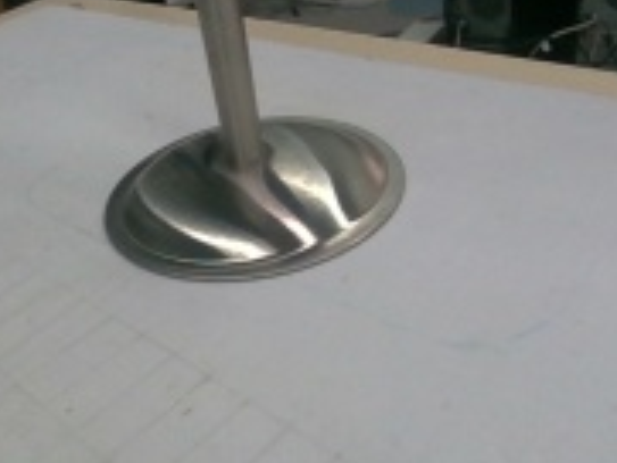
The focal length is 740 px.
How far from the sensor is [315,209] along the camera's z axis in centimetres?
33.4

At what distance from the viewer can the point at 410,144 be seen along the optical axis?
0.39 metres

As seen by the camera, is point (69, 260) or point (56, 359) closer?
point (56, 359)

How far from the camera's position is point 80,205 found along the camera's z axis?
0.38m

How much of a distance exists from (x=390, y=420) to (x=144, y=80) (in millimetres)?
350

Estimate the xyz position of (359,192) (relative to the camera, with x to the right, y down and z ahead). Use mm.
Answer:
(22, -18, 345)

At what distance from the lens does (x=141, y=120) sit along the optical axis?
0.46 m

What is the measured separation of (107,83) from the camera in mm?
519

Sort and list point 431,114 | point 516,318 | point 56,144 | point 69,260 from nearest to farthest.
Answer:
point 516,318 < point 69,260 < point 431,114 < point 56,144

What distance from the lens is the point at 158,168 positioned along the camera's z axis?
386mm

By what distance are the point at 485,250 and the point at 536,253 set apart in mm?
19

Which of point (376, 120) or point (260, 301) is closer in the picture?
point (260, 301)

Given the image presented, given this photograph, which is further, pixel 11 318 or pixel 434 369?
pixel 11 318

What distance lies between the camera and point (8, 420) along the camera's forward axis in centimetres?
25.4

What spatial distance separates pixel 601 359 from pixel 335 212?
4.90 inches

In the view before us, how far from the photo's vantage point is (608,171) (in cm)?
34.6

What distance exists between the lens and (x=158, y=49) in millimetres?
562

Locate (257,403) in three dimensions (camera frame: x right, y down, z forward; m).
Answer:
(-0.018, 0.059, 0.251)

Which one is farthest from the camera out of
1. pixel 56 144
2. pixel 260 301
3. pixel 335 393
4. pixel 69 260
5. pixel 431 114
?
pixel 56 144

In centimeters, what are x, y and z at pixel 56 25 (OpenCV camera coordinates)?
(-23.0, -18.8, 65.4)

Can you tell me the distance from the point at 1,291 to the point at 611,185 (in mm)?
272

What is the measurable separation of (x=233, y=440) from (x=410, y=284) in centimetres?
9.8

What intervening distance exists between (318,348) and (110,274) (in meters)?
0.11
